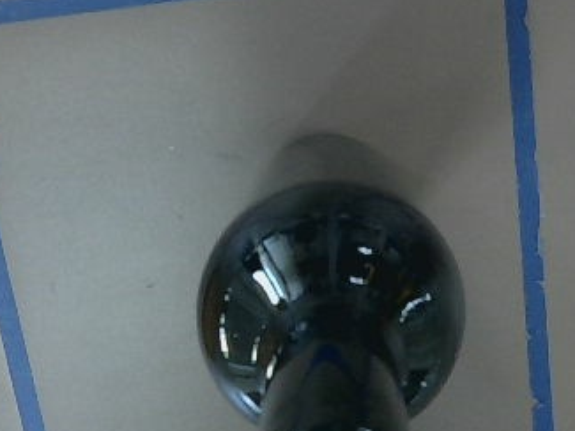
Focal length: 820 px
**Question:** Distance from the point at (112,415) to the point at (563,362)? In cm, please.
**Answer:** Approximately 21.5 cm.

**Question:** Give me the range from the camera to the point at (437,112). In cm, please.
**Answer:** Approximately 35.6 cm.

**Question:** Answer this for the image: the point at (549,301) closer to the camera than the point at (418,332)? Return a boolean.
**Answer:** False

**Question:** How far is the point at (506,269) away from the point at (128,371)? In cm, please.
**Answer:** Approximately 18.2 cm.

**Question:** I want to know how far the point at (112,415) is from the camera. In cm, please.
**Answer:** Approximately 39.3 cm.

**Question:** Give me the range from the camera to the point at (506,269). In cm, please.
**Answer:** Approximately 36.8 cm.

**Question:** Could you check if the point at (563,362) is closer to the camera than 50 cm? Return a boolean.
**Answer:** True

